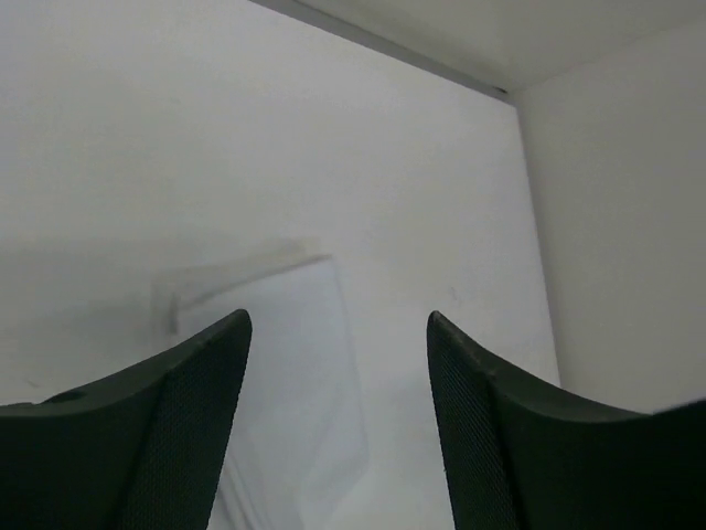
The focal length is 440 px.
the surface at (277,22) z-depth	39cm
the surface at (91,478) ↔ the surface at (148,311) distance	24cm
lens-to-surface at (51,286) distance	24cm
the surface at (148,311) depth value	28cm
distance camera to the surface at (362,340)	42cm
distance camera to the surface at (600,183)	70cm
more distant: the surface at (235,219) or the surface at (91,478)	the surface at (235,219)
